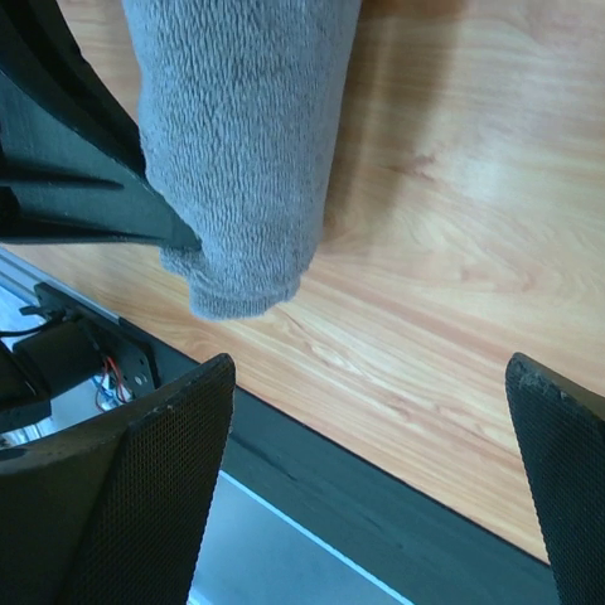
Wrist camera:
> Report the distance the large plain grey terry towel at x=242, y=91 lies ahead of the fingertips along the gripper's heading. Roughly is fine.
About 0.06m.
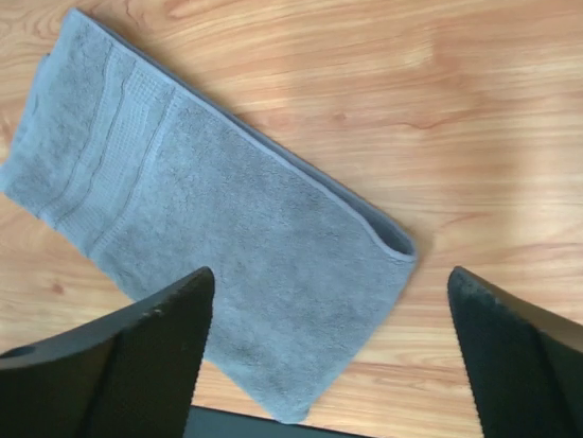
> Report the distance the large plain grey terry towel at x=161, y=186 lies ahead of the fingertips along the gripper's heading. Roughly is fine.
About 0.16m.
